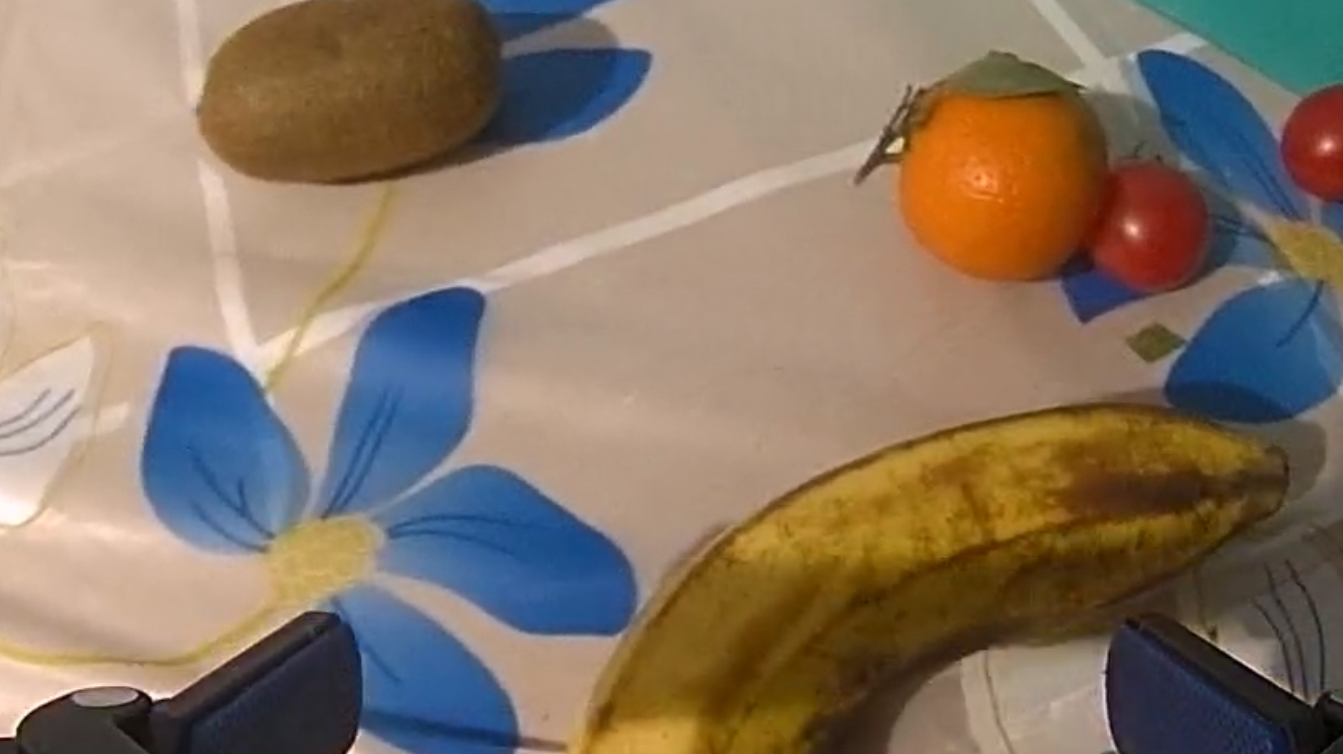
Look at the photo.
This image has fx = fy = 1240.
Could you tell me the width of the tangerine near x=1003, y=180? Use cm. 3.8 cm
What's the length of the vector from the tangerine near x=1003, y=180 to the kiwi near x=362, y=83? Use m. 0.128 m
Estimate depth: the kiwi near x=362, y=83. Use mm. 240 mm
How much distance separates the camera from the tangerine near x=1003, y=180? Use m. 0.217 m
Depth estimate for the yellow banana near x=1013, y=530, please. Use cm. 18.1 cm
